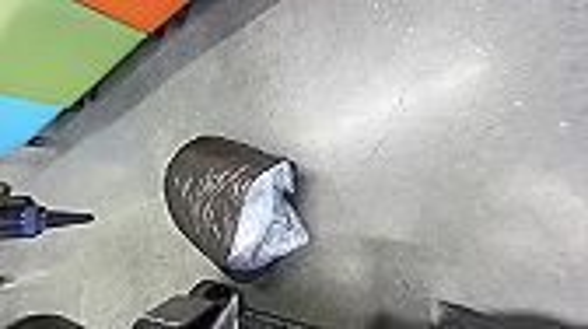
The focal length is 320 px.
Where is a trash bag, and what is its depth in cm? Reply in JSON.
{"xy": [229, 183], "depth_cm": 67.7}
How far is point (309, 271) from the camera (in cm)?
76.4
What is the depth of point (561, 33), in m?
0.549
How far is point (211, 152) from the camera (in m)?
0.754
